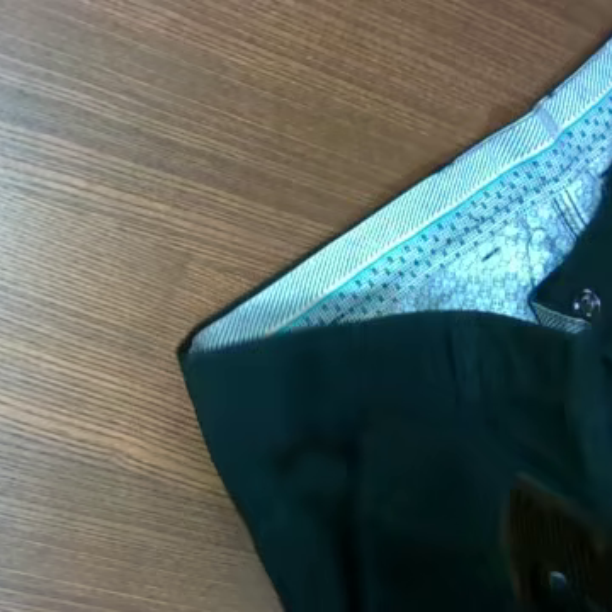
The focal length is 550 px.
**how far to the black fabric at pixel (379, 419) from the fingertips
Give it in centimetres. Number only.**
18.5

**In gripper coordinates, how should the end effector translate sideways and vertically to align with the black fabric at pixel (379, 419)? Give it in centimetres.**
6.8 to the right; 9.4 down

